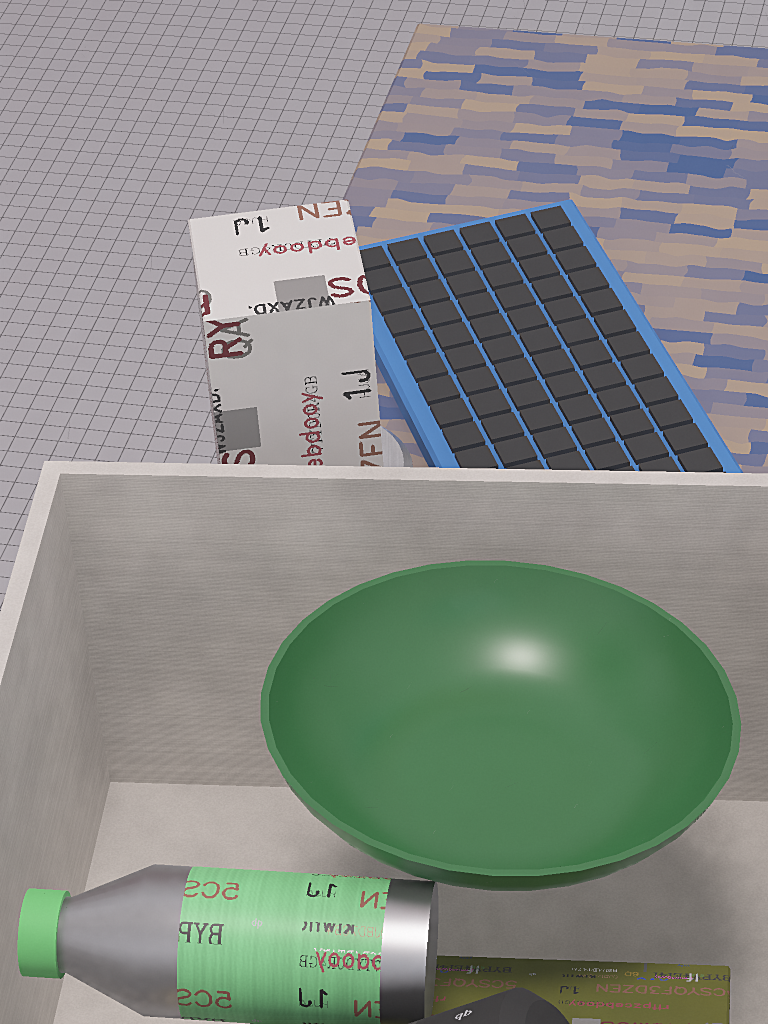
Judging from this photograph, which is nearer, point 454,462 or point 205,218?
point 205,218

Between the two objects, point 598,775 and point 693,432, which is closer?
point 598,775

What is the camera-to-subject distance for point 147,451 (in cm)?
278.8

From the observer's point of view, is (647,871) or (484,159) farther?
(484,159)

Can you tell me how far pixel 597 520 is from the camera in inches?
47.64

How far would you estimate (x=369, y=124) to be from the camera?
3.169m

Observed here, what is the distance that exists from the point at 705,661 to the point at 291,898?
186 mm

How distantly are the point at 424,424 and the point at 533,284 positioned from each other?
0.117m

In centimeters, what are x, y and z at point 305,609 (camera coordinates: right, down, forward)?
(-3.1, 3.9, 125.5)

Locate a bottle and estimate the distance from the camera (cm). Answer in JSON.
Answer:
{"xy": [243, 944], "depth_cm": 105.6}

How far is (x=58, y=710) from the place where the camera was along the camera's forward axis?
1.228m

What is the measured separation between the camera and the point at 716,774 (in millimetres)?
1107

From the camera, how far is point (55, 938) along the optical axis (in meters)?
1.073

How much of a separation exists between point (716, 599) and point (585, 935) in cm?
14.3

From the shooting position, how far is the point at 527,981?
1.111 meters

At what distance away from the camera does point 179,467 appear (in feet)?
4.006

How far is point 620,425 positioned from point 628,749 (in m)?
0.341

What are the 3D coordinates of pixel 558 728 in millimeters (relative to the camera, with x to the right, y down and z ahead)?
(64, 79, 1165)
